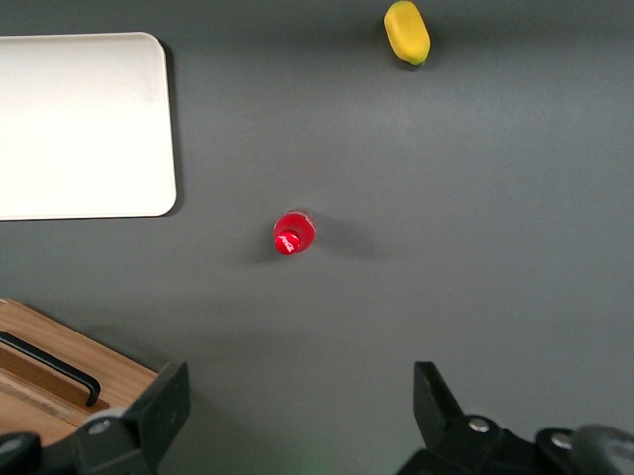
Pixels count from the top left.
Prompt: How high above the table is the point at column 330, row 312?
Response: 0.0 centimetres

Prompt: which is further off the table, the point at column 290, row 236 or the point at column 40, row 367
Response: The point at column 290, row 236

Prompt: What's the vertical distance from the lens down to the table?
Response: 59.5 centimetres

